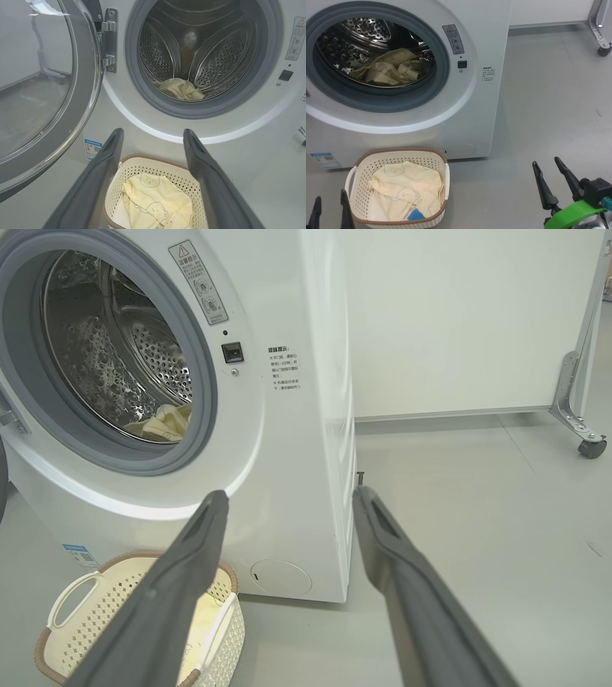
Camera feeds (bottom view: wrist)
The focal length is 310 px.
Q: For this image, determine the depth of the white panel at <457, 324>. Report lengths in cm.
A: roughly 88.4 centimeters
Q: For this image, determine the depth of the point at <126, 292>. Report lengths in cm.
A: roughly 70.3 centimeters
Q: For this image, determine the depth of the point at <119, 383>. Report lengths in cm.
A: roughly 65.3 centimeters
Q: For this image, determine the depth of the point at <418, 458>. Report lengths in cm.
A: roughly 99.2 centimeters
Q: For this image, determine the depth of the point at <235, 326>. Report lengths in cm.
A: roughly 34.9 centimeters
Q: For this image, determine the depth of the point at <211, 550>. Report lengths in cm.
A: roughly 8.8 centimeters
